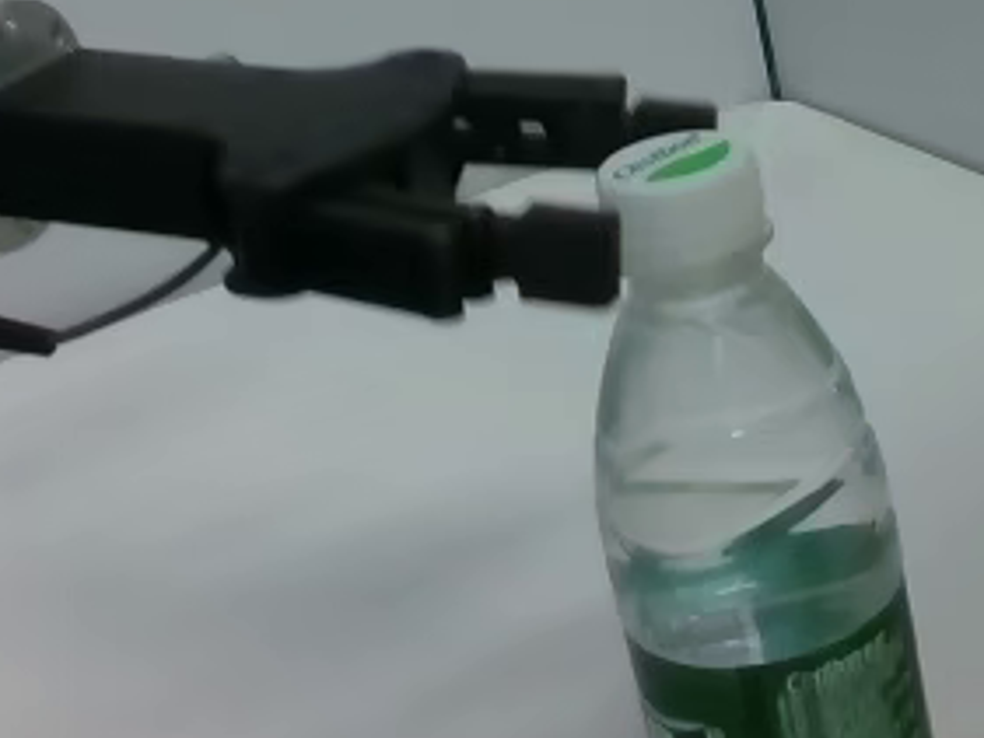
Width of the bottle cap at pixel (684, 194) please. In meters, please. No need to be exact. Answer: My estimate is 0.03 meters.
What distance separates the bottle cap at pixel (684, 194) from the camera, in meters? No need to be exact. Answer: Close to 0.40 meters.
